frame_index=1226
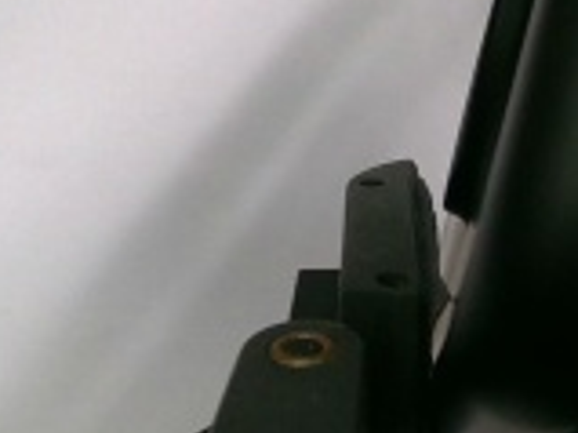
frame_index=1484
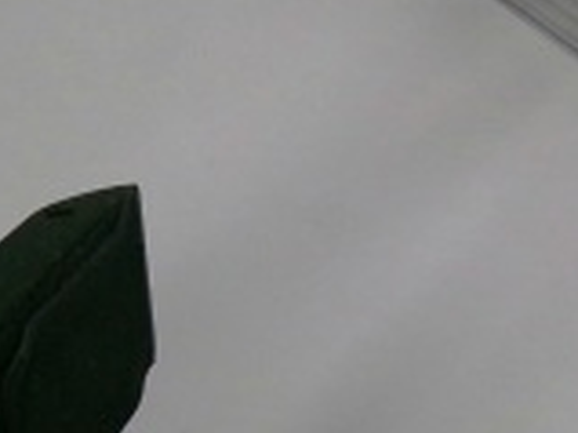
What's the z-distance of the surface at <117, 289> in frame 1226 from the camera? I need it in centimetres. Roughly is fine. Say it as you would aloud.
twenty-three centimetres
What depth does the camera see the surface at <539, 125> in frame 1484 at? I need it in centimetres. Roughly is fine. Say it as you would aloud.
twenty-nine centimetres
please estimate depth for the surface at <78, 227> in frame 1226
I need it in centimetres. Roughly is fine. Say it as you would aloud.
twenty-four centimetres
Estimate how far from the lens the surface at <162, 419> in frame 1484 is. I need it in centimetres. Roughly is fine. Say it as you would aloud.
twenty-one centimetres
